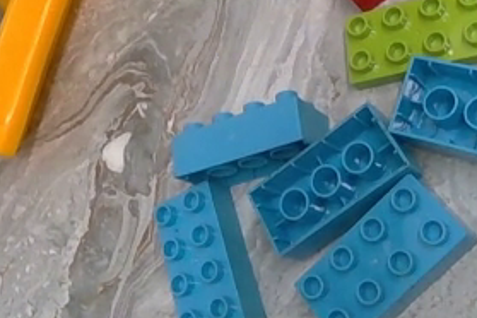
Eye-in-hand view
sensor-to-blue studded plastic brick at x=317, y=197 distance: 11 inches
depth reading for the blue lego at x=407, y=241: 10 inches
